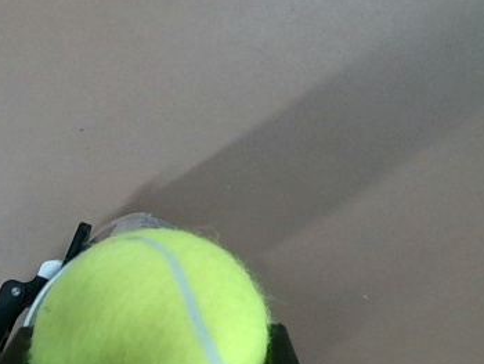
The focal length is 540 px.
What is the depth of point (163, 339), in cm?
13.1
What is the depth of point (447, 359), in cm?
38.8
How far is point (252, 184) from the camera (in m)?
0.38
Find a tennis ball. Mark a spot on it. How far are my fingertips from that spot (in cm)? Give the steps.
Where the fingertips would meet: at (152, 346), depth ≈ 16.4 cm
Tennis ball: at (151, 339), depth ≈ 13.1 cm
Forward = object depth - fingertip depth = 13.1 - 16.4 = -3.3 cm
Right of the fingertips ≈ 0.2 cm
Down from the fingertips ≈ -1.4 cm
Straight-line distance = √(forward² + right² + down²) = √((-3.3)² + 0.2² + (-1.4)²) = 3.6 cm
